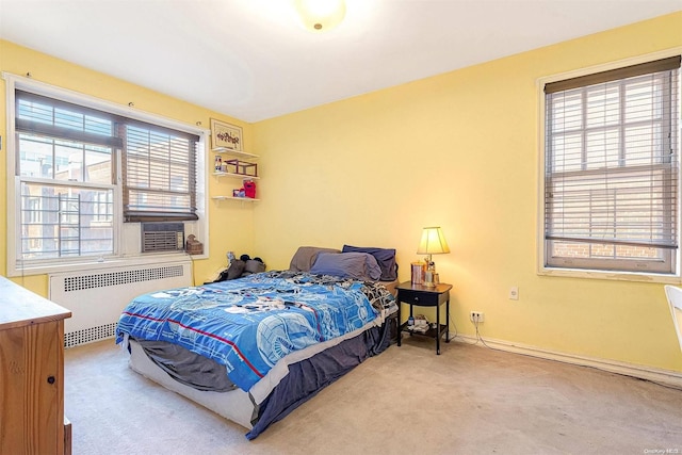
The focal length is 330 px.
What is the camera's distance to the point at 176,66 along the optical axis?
3.18m

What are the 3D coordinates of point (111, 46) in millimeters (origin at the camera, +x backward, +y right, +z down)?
(-2834, -1962, -1548)

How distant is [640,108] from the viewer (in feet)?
8.46

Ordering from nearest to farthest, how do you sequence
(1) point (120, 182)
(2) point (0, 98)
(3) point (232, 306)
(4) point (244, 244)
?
(3) point (232, 306), (2) point (0, 98), (1) point (120, 182), (4) point (244, 244)

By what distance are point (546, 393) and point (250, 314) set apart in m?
2.05

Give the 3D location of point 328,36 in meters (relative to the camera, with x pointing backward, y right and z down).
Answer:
(-2.69, -0.10, -1.55)

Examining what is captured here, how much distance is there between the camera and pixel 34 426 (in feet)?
2.69

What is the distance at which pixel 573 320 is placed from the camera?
2754 millimetres

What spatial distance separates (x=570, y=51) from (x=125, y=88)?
427 centimetres

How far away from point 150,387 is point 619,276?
141 inches

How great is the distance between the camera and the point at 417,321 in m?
3.22

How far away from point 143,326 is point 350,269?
5.99 feet

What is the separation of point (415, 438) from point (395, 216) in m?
2.26

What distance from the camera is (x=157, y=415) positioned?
2010 mm

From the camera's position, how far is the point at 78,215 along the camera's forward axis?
3.32 meters

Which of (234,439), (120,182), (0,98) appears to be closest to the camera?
(234,439)

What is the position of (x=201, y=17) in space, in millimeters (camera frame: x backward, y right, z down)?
(-2447, -1026, -1549)

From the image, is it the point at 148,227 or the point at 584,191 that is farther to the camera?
the point at 148,227

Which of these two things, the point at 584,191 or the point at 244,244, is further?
the point at 244,244

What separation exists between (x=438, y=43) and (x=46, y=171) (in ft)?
12.3

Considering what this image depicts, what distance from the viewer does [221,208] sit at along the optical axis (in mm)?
4492

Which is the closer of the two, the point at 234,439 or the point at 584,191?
the point at 234,439

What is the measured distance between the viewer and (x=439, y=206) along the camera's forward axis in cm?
338
